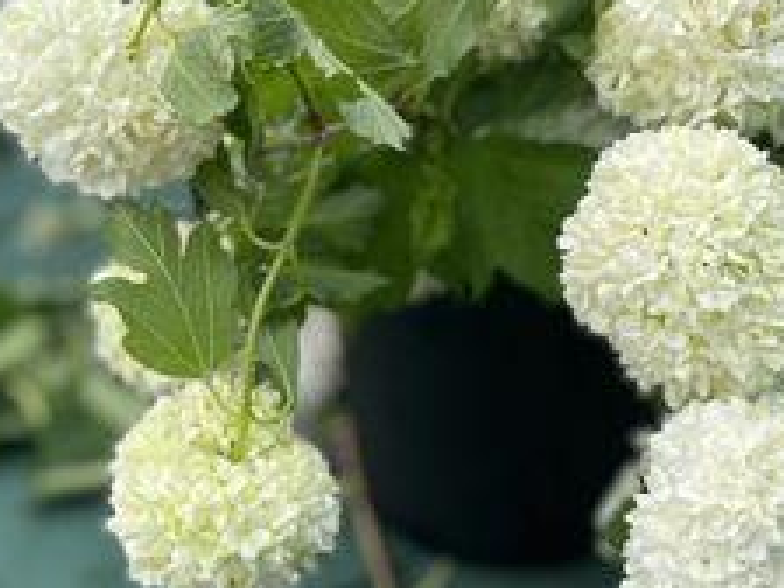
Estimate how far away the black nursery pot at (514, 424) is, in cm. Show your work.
Endpoints: (346, 405), (648, 405)
Real span: about 15.9 cm
Apparent span = 648 - 346 = 302 px
Focal length: about 1560 px
Depth = focal length * real span / apparent span = 1560 * 15.9 / 302 = 82.1 cm
